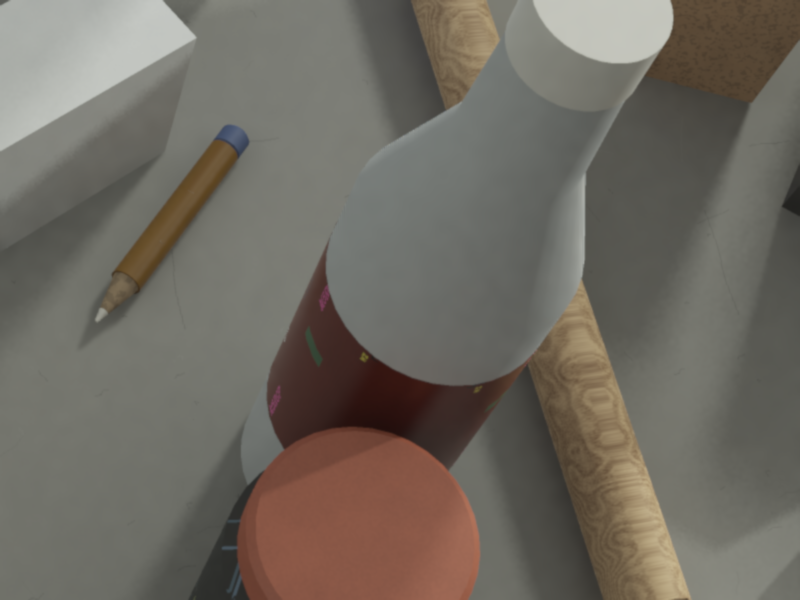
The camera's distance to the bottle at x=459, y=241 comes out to 41.0 centimetres.
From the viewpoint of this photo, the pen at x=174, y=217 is 57.2 centimetres away.
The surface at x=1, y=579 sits 51.4 centimetres from the camera.
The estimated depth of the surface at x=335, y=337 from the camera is 45.5 centimetres.
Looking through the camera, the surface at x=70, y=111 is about 51.9 centimetres away.
